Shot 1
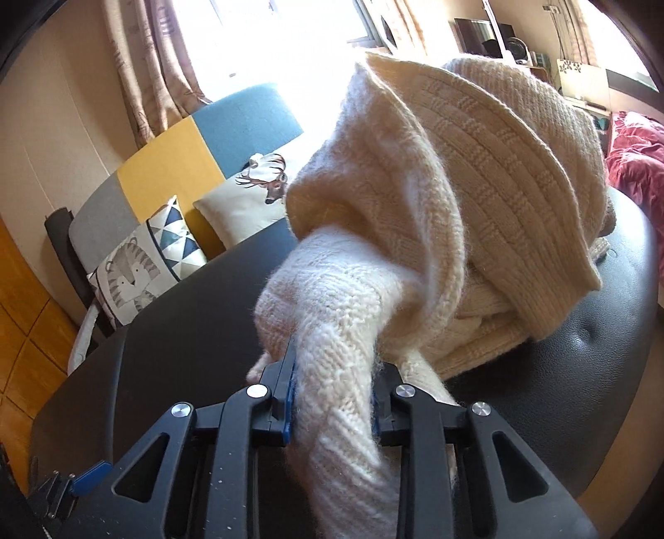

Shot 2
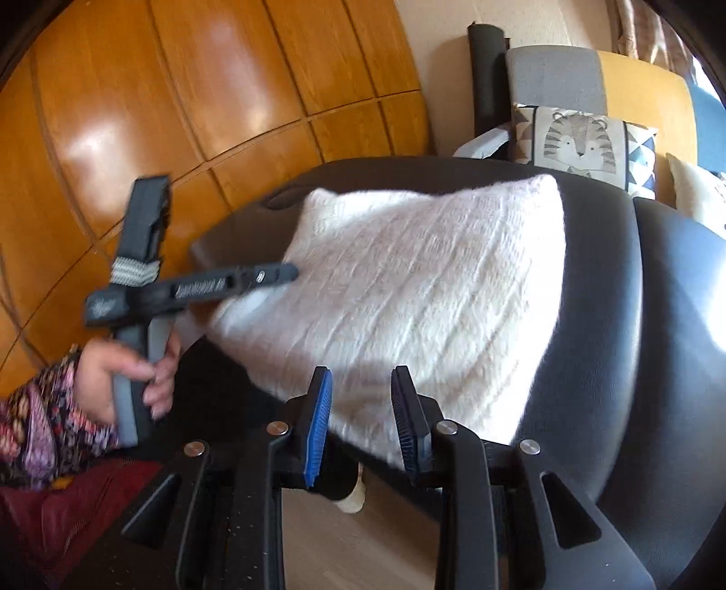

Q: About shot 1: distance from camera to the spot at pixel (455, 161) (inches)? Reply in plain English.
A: The range from the camera to the spot at pixel (455, 161) is 5.7 inches.
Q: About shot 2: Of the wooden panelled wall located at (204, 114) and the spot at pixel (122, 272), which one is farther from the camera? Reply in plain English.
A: Looking at the spot at pixel (122, 272) and the wooden panelled wall located at (204, 114), the one further back is the wooden panelled wall located at (204, 114).
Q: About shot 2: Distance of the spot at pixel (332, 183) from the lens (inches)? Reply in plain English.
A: The range from the camera to the spot at pixel (332, 183) is 23.6 inches.
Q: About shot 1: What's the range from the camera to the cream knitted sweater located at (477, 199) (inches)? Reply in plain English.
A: Along the camera's viewing axis, the cream knitted sweater located at (477, 199) is 5.5 inches out.
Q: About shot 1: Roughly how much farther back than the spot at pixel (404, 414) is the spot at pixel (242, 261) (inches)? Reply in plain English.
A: The spot at pixel (242, 261) is more remote from the camera than the spot at pixel (404, 414) by 13.1 inches.
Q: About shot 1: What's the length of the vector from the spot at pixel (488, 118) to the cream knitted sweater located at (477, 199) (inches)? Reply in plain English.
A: From the spot at pixel (488, 118) to the cream knitted sweater located at (477, 199) it is 2.5 inches.
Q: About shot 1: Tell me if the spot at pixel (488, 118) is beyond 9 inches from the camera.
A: no
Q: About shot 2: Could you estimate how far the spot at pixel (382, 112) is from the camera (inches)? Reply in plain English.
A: The spot at pixel (382, 112) appears at a camera distance of 41.2 inches.
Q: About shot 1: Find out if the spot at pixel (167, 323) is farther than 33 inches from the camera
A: no
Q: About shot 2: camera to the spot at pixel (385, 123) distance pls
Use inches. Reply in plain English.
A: The distance from the camera to the spot at pixel (385, 123) is 42.6 inches.
